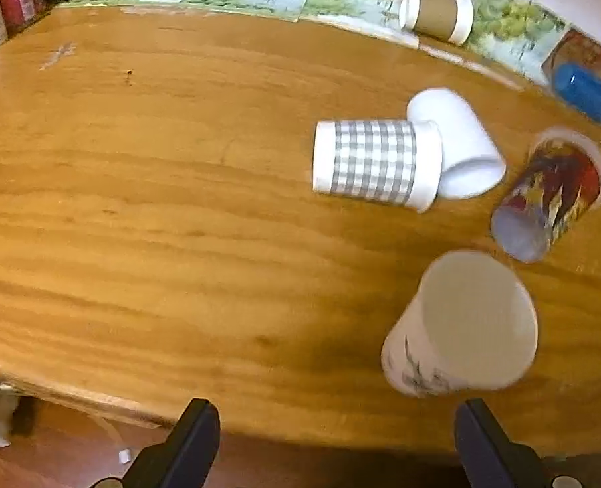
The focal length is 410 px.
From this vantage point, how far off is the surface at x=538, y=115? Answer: 0.452 metres.
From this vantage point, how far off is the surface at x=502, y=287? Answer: 0.199 metres.
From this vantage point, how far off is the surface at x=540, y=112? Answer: 0.459 metres.
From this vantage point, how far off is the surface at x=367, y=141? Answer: 0.272 metres.
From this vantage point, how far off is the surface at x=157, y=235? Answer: 0.276 metres.
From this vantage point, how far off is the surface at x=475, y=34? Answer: 0.512 metres.
